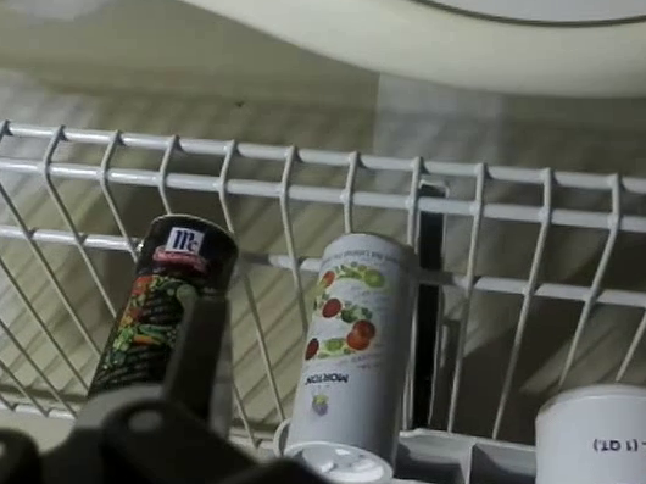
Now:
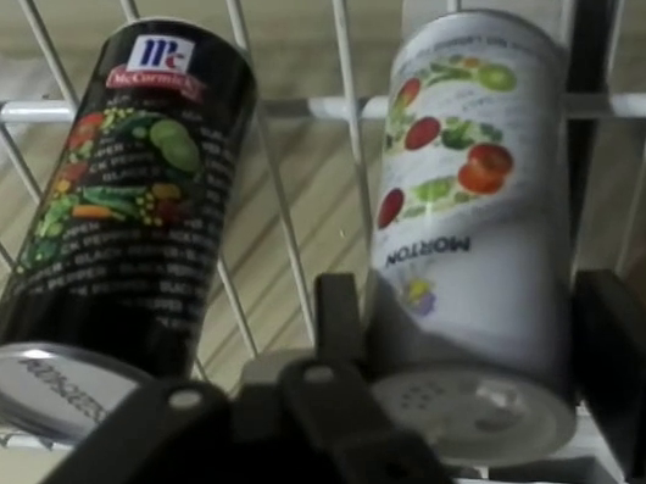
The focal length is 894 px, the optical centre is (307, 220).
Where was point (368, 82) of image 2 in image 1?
[304, 248]
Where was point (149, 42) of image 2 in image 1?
[178, 232]
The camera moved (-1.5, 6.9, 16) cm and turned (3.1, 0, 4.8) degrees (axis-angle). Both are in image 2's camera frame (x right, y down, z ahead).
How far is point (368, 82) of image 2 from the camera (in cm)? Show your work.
Match in image 1: (304, 248)
Lens distortion: small
With the camera's turn undone = (304, 248) rotated by (-3.1, 0, -4.8) degrees = (308, 297)
Parallax in y = 297 - 82 = 215 px
Pixels from centre = 297 - 220 = 77 px
Depth = (focal length * move down - pixels from centre * move ahead) / parallax = (894 * 6.9 - 77 * 16) / 215 = (6168.6 - 1232) / 215 = 4936.6 / 215 = 23.0 cm
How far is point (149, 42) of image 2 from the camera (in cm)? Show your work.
Match in image 1: (178, 232)
Lens distortion: small
With the camera's turn undone = (178, 232) rotated by (-3.1, 0, -4.8) degrees = (181, 291)
Parallax in y = 291 - 42 = 249 px
Pixels from centre = 291 - 220 = 71 px
Depth = (focal length * move down - pixels from centre * move ahead) / parallax = (894 * 6.9 - 71 * 16) / 249 = (6168.6 - 1136) / 249 = 5032.6 / 249 = 20.2 cm
